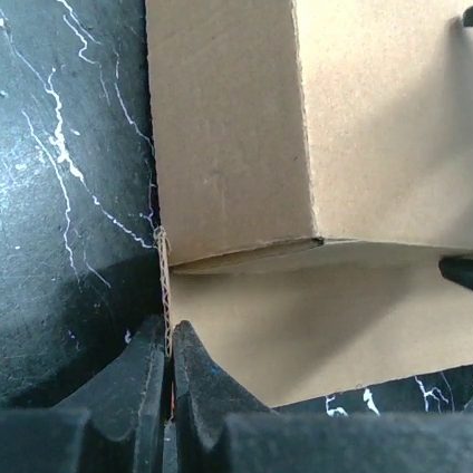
the box near column 380, row 136 approach-axis distance ahead of gripper	2.9 cm
